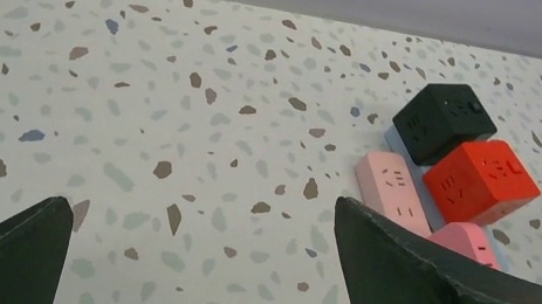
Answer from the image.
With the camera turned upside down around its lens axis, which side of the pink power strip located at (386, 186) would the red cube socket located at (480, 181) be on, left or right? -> left
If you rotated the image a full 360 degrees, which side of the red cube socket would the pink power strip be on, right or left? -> left
